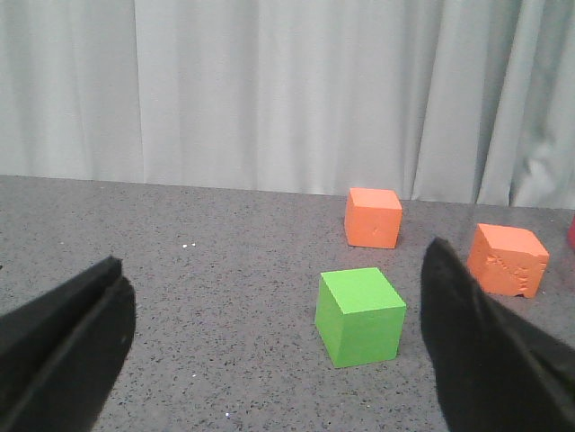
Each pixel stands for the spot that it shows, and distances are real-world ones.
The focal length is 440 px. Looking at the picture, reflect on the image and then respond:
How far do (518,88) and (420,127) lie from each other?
14.6 cm

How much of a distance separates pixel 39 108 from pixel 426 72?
0.588 metres

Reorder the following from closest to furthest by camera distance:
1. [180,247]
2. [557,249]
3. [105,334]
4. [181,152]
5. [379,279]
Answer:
[105,334], [379,279], [180,247], [557,249], [181,152]

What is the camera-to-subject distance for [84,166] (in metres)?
0.714

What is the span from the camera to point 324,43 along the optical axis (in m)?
0.641

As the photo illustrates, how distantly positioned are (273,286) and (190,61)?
14.05 inches

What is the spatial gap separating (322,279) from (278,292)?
8.8 centimetres

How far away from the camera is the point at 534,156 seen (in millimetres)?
715

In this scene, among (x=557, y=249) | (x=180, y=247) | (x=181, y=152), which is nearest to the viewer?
(x=180, y=247)

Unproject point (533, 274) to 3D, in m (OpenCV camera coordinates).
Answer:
(0.273, 0.088, 0.496)

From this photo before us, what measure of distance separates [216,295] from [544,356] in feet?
1.421

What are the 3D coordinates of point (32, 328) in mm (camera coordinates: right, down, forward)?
(-38, 20, 66)

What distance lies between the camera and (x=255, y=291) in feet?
1.599

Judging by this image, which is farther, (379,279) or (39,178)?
(39,178)

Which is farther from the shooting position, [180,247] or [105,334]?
[180,247]

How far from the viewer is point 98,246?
0.550 meters

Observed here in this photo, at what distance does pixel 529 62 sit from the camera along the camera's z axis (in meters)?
0.634

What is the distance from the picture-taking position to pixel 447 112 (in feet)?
2.178

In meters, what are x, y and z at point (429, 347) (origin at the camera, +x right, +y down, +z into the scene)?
(0.032, 0.034, 0.100)

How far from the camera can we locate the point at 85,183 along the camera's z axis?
71.0cm

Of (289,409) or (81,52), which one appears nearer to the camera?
(289,409)

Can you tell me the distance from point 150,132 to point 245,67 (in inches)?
7.09

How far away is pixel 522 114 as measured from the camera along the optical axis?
669 millimetres
